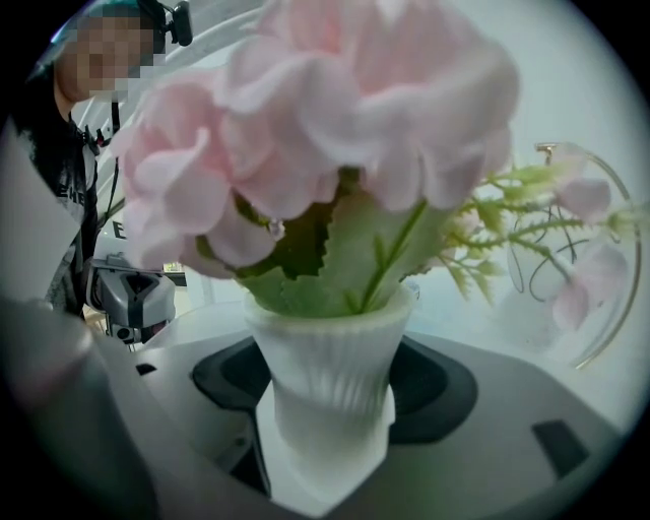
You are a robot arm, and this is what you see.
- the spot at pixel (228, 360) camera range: 50 mm
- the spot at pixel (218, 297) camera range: 567 mm
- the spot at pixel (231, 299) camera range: 565 mm
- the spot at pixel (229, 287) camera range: 559 mm
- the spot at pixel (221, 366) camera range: 46 mm
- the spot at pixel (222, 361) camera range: 48 mm
